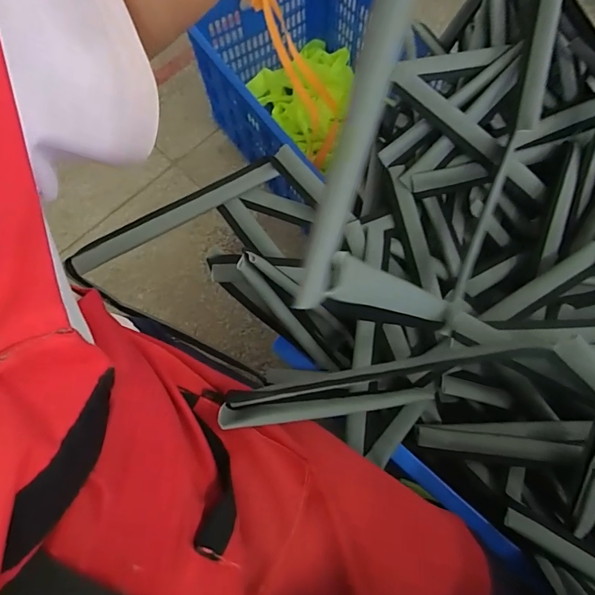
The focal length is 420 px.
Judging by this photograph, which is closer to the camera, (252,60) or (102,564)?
(102,564)

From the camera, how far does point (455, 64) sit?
0.561 metres

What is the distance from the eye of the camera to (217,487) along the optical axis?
318 millimetres

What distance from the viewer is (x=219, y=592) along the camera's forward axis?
0.301 metres

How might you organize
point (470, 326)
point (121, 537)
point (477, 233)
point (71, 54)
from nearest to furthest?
1. point (71, 54)
2. point (121, 537)
3. point (470, 326)
4. point (477, 233)

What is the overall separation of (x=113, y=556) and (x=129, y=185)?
1.090 m

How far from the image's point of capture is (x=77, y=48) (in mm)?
216

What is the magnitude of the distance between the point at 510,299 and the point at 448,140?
223 millimetres

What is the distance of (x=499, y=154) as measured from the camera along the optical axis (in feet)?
1.824

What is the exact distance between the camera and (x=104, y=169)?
1150 mm

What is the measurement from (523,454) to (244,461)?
348 millimetres

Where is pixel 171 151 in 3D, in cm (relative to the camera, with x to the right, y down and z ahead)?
(-35.7, -41.1, 118.7)

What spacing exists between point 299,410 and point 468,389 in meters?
0.265

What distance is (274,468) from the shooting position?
359 mm

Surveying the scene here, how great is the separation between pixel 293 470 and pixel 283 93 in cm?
108.8

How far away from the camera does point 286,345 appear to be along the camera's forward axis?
0.561m

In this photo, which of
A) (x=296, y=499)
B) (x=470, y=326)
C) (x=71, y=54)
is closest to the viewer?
(x=71, y=54)

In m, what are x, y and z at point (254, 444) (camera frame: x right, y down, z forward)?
(-0.037, 0.128, 0.365)

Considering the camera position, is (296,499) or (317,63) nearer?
(296,499)

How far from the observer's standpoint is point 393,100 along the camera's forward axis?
554 mm

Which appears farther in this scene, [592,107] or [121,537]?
[592,107]

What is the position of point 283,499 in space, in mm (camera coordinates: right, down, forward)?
(-12, 169, 352)

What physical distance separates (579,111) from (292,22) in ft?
2.810
